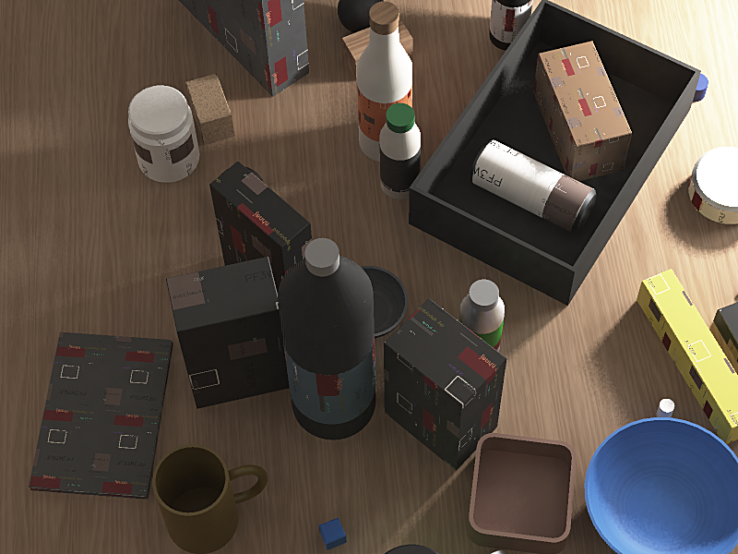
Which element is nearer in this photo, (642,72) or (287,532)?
(287,532)

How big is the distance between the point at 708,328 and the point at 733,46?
1.331 ft

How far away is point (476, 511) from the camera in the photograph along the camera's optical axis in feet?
5.246

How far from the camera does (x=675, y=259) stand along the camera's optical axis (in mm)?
1740

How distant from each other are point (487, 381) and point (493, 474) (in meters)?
0.155

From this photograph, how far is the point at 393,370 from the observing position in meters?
1.548

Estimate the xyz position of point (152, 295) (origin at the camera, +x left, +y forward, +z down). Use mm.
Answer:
(235, 1727, 21)

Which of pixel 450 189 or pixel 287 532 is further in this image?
pixel 450 189

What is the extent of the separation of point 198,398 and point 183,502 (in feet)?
0.357

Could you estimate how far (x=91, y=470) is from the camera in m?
1.619

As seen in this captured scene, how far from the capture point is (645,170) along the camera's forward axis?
68.89 inches

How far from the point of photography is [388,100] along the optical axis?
1.702m

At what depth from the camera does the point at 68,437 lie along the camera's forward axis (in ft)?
5.372

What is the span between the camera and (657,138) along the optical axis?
172.7 centimetres

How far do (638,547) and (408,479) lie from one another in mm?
240

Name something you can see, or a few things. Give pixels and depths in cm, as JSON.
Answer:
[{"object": "book", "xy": [101, 415], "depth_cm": 164.8}, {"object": "can", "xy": [533, 186], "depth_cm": 172.7}]

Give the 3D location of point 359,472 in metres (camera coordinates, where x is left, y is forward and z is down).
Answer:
(0.010, 1.624, 0.199)

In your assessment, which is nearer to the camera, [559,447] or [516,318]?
[559,447]
